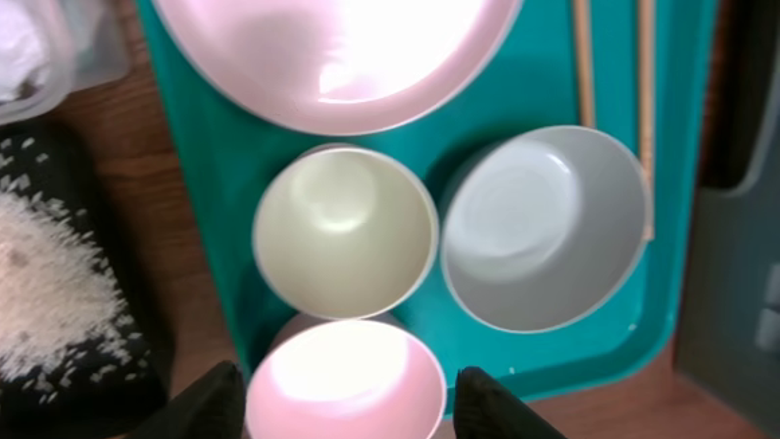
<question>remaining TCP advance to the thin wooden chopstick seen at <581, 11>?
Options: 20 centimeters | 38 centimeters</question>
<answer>20 centimeters</answer>
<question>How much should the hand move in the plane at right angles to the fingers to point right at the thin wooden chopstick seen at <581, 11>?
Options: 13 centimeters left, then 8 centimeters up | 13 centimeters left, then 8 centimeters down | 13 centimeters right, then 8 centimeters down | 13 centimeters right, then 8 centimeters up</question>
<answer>13 centimeters right, then 8 centimeters up</answer>
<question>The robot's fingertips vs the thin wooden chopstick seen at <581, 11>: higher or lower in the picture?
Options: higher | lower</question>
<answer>lower</answer>
